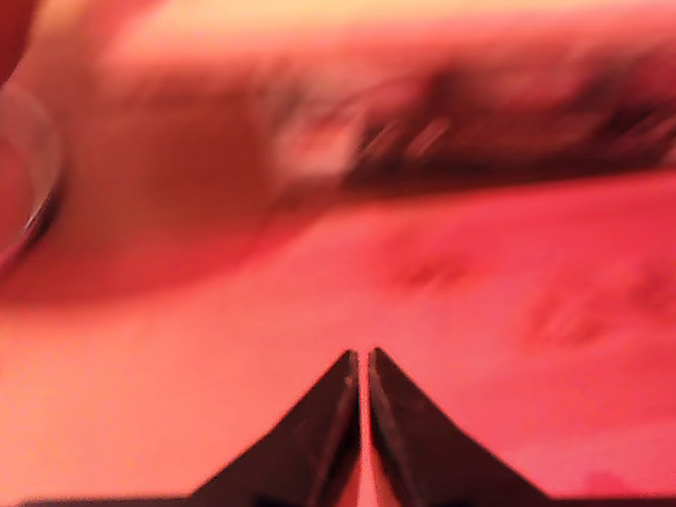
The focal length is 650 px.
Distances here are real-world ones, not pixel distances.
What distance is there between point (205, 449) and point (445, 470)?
23.0cm

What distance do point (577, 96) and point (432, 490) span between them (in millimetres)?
369

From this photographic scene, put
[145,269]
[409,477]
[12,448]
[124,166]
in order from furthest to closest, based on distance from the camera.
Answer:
[124,166] → [145,269] → [12,448] → [409,477]

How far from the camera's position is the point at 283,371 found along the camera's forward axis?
322 millimetres

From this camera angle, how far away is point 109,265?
358 millimetres

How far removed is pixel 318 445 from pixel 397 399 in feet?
0.063

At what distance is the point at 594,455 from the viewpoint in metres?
0.307

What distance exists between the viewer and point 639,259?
39.1 cm

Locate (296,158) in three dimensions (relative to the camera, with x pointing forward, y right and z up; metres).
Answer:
(0.393, -0.025, 0.058)

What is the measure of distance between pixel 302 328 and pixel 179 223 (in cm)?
10.1

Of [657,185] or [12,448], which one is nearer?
[12,448]

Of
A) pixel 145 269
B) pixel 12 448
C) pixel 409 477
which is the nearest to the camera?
pixel 409 477

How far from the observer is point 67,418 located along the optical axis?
0.300 m

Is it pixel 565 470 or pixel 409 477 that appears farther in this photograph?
pixel 565 470

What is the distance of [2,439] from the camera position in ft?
0.956

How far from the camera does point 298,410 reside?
10.5 centimetres

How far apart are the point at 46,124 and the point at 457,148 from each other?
26.6 centimetres

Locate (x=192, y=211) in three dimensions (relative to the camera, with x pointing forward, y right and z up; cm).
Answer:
(38.7, -8.6, 2.5)

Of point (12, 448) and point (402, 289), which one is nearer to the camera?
point (12, 448)

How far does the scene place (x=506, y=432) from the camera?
31.1cm

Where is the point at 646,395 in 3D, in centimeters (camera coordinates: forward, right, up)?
(33.0, 15.5, -7.1)

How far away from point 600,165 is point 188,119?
28.3 cm

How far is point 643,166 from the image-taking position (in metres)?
0.449
